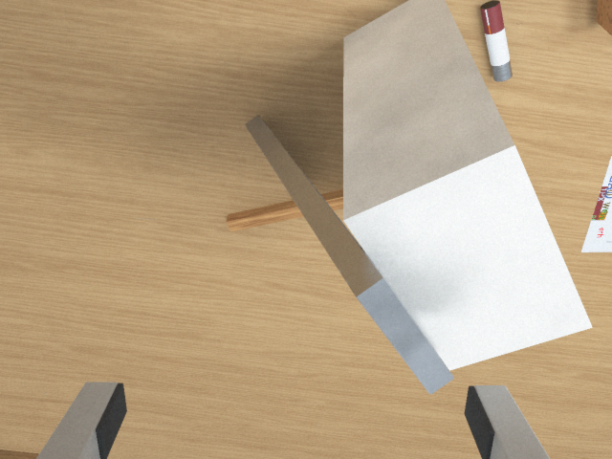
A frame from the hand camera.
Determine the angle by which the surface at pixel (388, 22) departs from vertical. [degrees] ~0 deg
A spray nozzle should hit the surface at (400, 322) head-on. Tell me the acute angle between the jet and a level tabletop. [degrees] ~68 deg
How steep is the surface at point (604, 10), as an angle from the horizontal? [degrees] ~90 deg
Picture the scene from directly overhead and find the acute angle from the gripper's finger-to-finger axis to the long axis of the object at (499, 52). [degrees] ~67 deg
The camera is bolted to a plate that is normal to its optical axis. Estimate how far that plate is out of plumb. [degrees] ~51 deg
